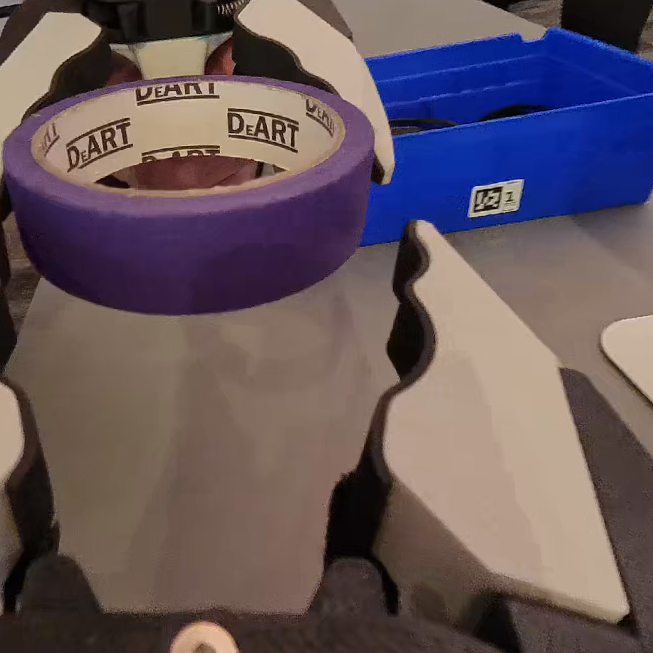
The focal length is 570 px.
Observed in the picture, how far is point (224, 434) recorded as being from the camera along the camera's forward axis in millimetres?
354

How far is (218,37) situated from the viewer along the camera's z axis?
0.209 metres

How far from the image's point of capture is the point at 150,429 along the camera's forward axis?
35.6 centimetres

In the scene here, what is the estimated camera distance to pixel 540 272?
47.7cm

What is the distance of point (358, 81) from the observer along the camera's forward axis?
17.5cm

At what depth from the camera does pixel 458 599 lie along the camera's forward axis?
7.2 cm

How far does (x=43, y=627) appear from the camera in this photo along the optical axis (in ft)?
0.165

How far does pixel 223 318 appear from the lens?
1.444 ft

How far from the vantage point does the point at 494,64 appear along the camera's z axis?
628 millimetres
